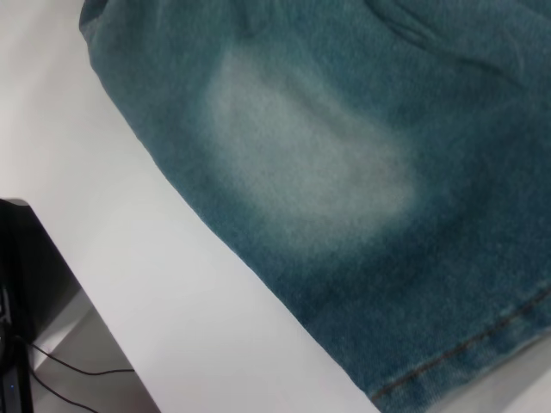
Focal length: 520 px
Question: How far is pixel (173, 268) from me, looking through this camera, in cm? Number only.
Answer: 33.6

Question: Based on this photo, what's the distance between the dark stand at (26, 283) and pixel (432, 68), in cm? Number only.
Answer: 63.1

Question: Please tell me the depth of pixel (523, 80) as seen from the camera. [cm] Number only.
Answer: 26.6

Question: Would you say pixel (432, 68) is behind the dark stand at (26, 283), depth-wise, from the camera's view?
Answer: no

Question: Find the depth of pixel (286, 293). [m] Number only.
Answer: 0.281

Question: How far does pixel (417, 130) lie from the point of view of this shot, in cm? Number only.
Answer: 28.7

